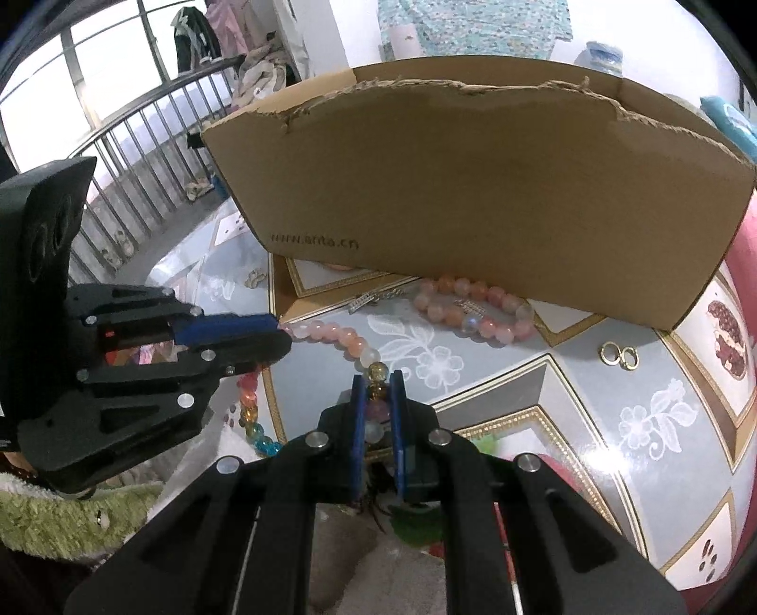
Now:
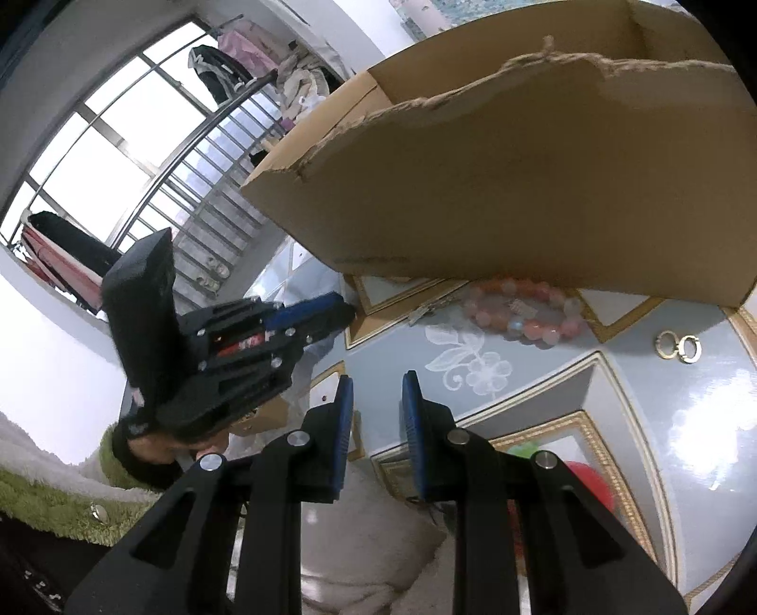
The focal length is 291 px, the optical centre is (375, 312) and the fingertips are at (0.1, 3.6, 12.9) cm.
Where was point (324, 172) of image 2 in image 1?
[315, 127]
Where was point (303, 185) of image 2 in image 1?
[285, 137]
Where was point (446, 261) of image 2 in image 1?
[399, 254]
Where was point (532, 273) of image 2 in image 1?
[485, 278]
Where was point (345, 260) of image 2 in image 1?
[284, 238]
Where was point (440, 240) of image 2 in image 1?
[406, 227]
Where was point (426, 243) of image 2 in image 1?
[389, 228]
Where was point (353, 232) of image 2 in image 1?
[312, 203]
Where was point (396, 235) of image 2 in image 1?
[359, 214]
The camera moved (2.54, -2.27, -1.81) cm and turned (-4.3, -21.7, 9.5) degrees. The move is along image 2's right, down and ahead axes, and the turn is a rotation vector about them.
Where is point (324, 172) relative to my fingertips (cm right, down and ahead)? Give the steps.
Same point in image 1: (315, 127)
Lens distortion: too large to triangulate
Depth by eye ≈ 12.6 cm
Right of the camera ≈ -2.4 cm
Down from the camera ≈ -6.7 cm
Offset = (right, down, depth) - fingertips = (-2.4, -6.7, 12.6) - (0.1, 3.6, 12.9) = (-2.5, -10.3, -0.3) cm
Between the fingers? no
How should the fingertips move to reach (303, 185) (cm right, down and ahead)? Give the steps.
Same point in image 1: (285, 137)
Lens distortion: too large to triangulate
Depth by eye ≈ 14.2 cm
Right of the camera ≈ -3.8 cm
Down from the camera ≈ -6.8 cm
Offset = (right, down, depth) - fingertips = (-3.8, -6.8, 14.2) - (0.1, 3.6, 12.9) = (-3.9, -10.4, 1.3) cm
Between the fingers? no
